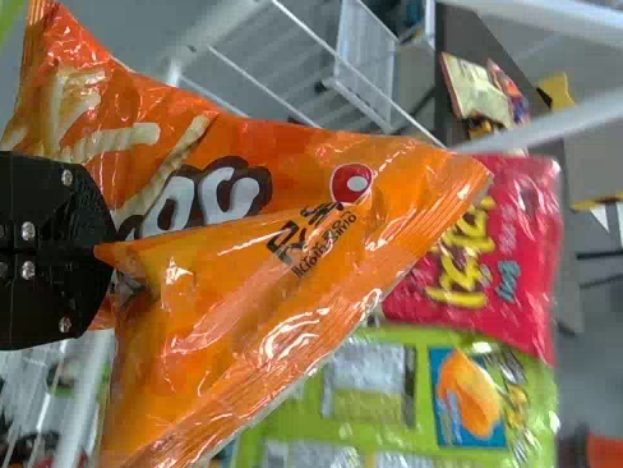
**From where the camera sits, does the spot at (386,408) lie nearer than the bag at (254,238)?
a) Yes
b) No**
b)

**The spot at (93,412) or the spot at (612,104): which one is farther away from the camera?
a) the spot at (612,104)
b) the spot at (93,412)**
a)

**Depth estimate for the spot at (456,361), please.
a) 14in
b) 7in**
a)

